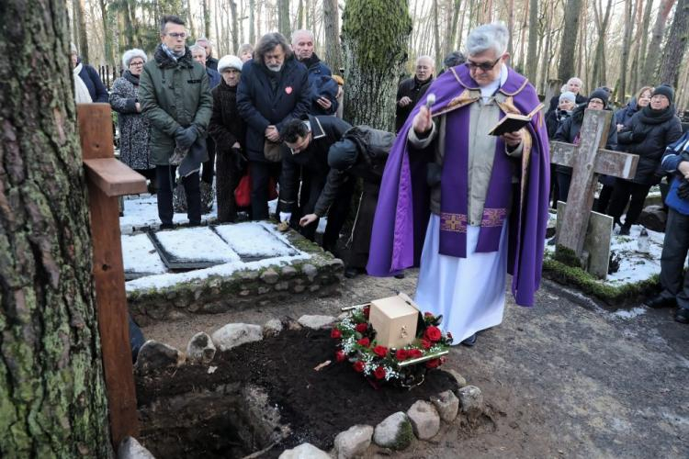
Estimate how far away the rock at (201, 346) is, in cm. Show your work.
Opposite edges: (201, 331), (201, 363)
True size ≈ 19.1 cm
Apparent size = 363 − 331 = 32 px
Focal length ≈ 530 px
Depth = focal length × true size / apparent size = 530 × 19.1 / 32 = 316.3 cm
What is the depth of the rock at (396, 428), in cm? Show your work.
Opposite edges: (373, 434), (413, 434)
True size ≈ 20.2 cm
Apparent size = 413 − 373 = 40 px
Depth = focal length × true size / apparent size = 530 × 20.2 / 40 = 267.6 cm
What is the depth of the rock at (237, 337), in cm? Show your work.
Opposite edges: (213, 341), (262, 327)
True size ≈ 32.3 cm
Apparent size = √((262 − 213)² + (341 − 327)²) = 51 px
Depth = focal length × true size / apparent size = 530 × 32.3 / 51 = 335.7 cm
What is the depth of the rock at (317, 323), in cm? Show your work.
Opposite edges: (297, 320), (336, 320)
True size ≈ 26.5 cm
Apparent size = 336 − 297 = 39 px
Depth = focal length × true size / apparent size = 530 × 26.5 / 39 = 360.1 cm
